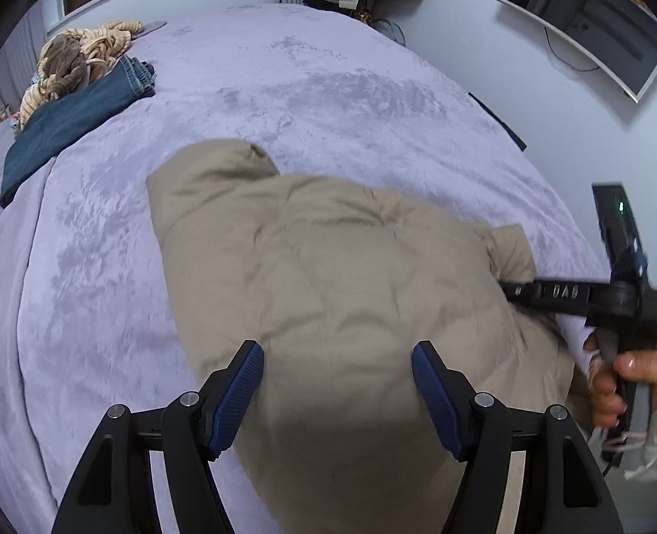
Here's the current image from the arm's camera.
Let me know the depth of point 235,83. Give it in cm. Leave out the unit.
39.1
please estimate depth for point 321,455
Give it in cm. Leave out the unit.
10.2
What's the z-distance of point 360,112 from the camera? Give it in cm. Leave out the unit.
39.1
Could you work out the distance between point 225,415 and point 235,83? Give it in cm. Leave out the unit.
51.5
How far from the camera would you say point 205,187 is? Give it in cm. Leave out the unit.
19.0
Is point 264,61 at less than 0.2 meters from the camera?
no
